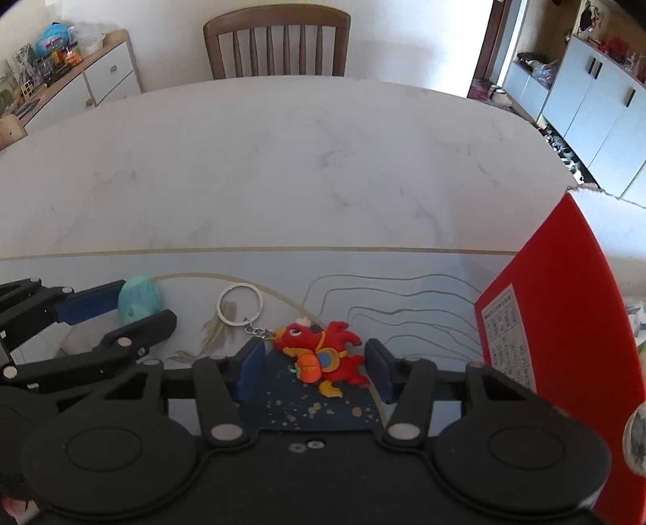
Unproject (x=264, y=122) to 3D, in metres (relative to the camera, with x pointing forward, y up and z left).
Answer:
(0.285, 0.160, 0.055)

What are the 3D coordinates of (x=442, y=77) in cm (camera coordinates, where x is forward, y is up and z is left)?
(88.8, 75.1, -47.8)

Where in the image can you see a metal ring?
[240, 303]

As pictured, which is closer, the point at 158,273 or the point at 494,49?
the point at 158,273

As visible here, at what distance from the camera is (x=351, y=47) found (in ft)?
2.65

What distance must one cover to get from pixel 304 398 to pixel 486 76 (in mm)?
3177

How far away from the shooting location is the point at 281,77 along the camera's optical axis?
0.35m

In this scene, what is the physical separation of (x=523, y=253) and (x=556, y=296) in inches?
1.29

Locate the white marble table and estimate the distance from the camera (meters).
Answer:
(303, 162), 0.252 meters

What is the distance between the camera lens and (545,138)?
61.87 inches

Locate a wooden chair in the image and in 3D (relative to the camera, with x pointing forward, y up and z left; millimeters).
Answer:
[277, 18], at (655, 777, 118)

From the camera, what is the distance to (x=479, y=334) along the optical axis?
6.87 inches

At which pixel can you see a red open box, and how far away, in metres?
(561, 323), 0.098 metres

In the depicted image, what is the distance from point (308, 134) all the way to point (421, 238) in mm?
153

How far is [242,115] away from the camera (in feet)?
0.96

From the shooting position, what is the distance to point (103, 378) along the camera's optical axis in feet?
0.32

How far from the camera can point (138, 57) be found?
2.398ft

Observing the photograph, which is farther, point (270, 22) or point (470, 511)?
point (270, 22)

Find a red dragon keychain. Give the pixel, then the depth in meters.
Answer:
[323, 351], 0.154 meters

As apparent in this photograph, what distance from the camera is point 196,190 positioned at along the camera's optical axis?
0.23m

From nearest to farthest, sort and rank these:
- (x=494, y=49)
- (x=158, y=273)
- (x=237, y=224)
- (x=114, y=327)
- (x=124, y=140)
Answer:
1. (x=114, y=327)
2. (x=158, y=273)
3. (x=237, y=224)
4. (x=124, y=140)
5. (x=494, y=49)

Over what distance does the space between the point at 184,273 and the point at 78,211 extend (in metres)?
0.16
